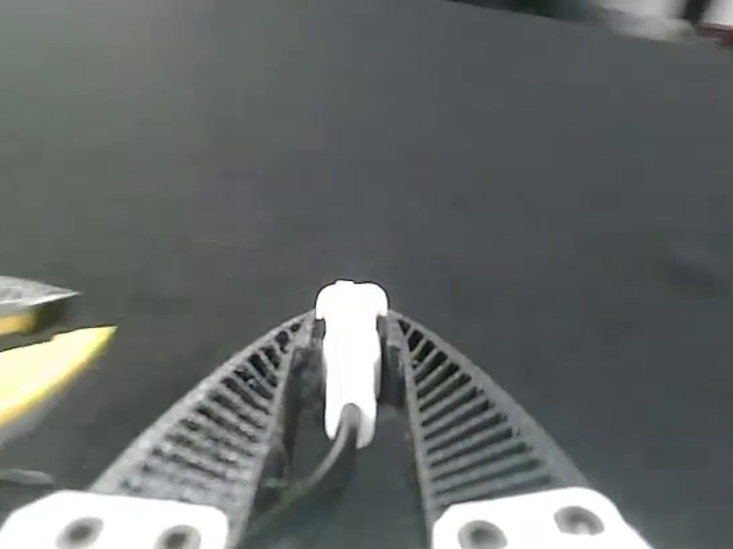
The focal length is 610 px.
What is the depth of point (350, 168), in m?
0.342
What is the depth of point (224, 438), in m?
0.088
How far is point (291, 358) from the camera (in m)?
0.109
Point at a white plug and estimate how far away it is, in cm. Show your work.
Location: (349, 305)
Opposite edges: (323, 361), (380, 367)
Size in pixels = sqrt((380 - 323)^2 + (367 - 361)^2) = 57 px
Actual size: about 1.1 cm
Distance = focal length * actual size / size in pixels = 610 * 1.1 / 57 = 11.8 cm
